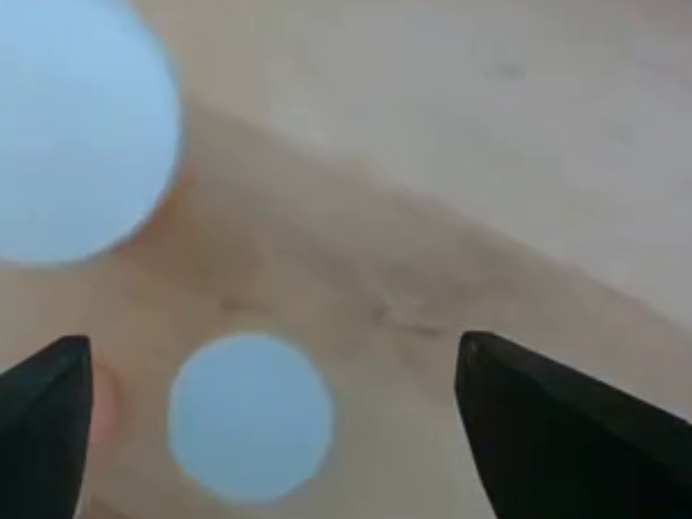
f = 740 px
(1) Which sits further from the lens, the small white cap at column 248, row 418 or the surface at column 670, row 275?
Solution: surface at column 670, row 275
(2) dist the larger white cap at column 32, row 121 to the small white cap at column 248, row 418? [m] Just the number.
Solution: 0.06
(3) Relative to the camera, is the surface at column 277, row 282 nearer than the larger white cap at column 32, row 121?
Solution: no
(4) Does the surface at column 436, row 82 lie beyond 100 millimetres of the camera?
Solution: yes
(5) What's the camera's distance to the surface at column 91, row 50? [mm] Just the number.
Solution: 105
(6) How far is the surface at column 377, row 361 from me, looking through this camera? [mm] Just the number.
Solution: 186
